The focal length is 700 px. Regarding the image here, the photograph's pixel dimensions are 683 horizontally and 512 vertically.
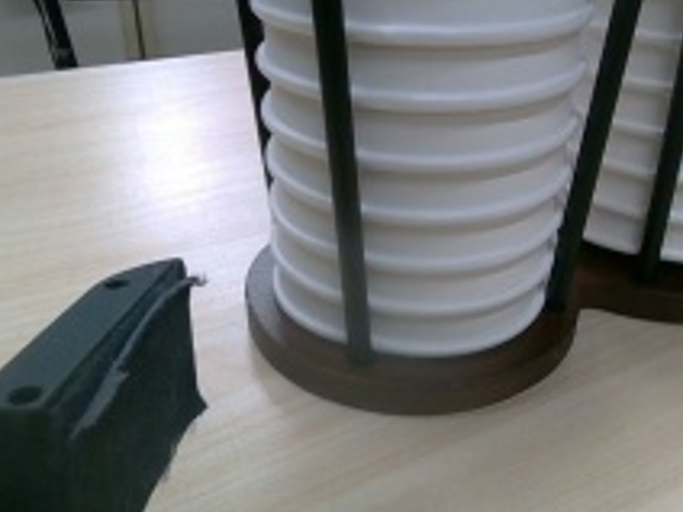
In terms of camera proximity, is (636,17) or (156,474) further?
(636,17)

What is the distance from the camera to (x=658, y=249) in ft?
0.711

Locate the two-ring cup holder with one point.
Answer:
(413, 368)

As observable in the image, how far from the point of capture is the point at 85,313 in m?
0.083

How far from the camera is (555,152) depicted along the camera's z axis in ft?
0.581

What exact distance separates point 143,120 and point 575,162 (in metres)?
0.269

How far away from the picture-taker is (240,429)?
0.186 m

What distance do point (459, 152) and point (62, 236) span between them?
0.179 meters

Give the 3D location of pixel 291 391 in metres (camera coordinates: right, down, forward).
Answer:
(-0.014, 0.038, 0.199)

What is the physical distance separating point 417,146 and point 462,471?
0.081 metres

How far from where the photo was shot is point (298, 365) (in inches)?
7.76

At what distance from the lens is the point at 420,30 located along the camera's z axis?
145 millimetres

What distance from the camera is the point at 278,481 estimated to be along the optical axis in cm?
17.1

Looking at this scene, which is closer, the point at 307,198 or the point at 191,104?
the point at 307,198

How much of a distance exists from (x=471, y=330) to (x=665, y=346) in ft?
0.230

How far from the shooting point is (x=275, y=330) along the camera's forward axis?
0.206m

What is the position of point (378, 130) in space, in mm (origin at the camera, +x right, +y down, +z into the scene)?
(9, -29, 161)

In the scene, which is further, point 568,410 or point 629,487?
point 568,410
